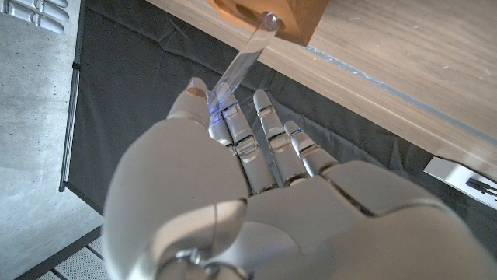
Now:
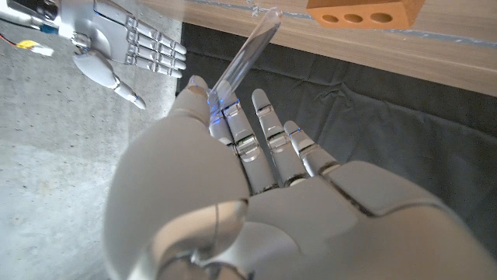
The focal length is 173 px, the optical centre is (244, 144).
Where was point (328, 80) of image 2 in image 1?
[255, 85]
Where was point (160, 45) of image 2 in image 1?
out of view
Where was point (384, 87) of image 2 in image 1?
[302, 102]
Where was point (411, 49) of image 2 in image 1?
[321, 70]
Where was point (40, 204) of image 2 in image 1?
out of view
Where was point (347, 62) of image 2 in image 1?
[274, 70]
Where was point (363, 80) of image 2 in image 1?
[286, 91]
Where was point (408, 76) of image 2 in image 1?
[322, 95]
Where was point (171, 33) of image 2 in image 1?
out of view
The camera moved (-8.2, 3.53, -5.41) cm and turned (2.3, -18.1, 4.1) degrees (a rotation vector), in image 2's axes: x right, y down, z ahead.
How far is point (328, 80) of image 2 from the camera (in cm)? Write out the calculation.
Same point in image 1: (255, 85)
Lens distortion: small, but non-square pixels can throw off triangulation
Depth by eye: about 55.1 cm
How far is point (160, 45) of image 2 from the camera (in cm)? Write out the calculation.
Same point in image 1: out of view, so can't triangulate
Depth by eye: about 35.2 cm
